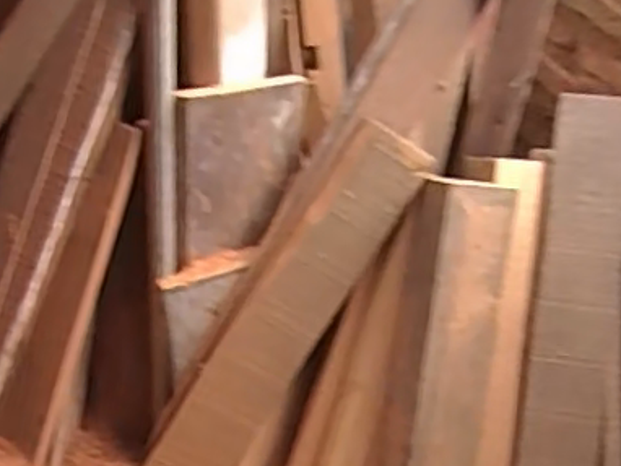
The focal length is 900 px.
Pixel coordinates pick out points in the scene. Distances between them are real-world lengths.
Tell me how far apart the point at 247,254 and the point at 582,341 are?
0.51m

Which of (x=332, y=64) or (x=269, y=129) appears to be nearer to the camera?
(x=269, y=129)

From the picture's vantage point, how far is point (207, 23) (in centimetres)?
118.2

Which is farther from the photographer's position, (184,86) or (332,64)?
(332,64)

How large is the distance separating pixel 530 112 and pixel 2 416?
101.3cm

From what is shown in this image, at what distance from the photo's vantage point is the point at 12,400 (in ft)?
4.18

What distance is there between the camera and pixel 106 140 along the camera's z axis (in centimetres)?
120.6

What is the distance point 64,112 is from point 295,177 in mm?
329

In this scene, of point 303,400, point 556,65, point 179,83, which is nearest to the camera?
point 179,83

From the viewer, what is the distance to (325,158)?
50.34 inches

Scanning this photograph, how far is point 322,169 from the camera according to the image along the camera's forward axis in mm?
1283

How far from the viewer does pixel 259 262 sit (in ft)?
4.31

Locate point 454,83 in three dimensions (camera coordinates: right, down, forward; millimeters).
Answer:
(228, -235, 1476)

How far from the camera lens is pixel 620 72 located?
146.7 centimetres

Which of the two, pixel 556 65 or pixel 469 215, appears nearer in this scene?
pixel 469 215

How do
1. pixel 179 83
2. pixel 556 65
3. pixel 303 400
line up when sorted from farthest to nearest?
1. pixel 556 65
2. pixel 303 400
3. pixel 179 83

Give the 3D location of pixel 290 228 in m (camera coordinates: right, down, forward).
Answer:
(-0.030, -0.005, 1.299)

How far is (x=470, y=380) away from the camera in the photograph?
125.5 cm

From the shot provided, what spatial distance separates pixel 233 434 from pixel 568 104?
0.69 meters

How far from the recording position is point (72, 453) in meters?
1.39

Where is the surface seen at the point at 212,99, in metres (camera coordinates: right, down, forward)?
(-0.131, -0.175, 1.219)

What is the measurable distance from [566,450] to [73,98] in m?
0.86

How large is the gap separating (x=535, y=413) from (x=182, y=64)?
2.367 feet
